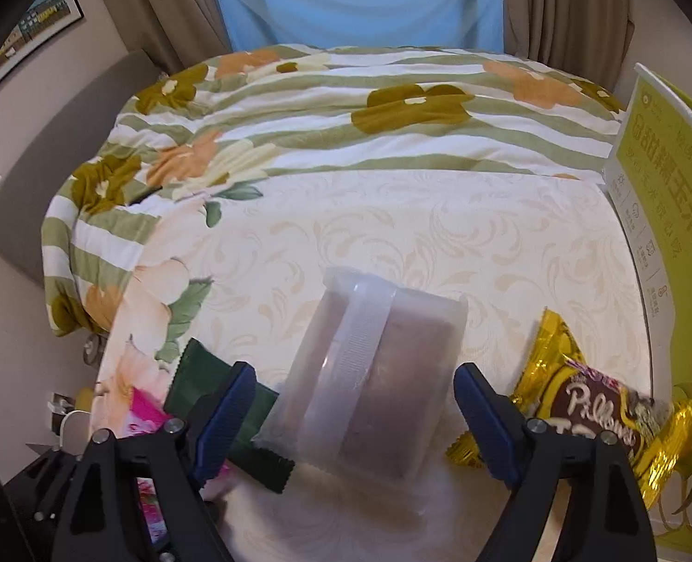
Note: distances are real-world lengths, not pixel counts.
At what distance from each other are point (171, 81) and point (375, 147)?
0.910 meters

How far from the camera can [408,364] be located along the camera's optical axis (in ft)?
0.362

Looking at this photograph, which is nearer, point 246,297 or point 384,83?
point 246,297

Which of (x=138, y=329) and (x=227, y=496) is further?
(x=138, y=329)

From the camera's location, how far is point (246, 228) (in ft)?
0.662

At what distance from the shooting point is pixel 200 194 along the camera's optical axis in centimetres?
25.2

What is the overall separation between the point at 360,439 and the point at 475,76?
2.660ft

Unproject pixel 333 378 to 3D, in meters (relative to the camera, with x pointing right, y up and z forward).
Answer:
(-0.005, -0.039, 0.110)

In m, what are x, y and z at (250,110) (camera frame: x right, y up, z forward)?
(-0.269, 0.477, 0.661)

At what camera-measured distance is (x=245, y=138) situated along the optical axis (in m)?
0.605

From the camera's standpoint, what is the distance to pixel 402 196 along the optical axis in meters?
0.191

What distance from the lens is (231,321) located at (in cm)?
16.8

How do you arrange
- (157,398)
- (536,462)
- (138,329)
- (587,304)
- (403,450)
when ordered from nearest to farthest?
1. (536,462)
2. (403,450)
3. (587,304)
4. (157,398)
5. (138,329)

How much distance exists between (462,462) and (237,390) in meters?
0.102

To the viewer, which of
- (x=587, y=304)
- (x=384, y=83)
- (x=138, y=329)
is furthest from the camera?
(x=384, y=83)

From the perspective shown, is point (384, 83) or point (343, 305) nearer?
point (343, 305)

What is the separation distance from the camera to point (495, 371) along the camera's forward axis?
12.5 centimetres

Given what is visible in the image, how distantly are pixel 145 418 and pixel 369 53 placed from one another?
102.9cm

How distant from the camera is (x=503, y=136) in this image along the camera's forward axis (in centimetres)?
44.4

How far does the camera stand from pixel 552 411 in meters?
0.077

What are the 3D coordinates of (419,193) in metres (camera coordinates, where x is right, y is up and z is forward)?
(0.052, 0.062, 0.190)

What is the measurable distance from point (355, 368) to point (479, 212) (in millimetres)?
132

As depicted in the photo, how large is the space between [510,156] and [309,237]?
0.439 m
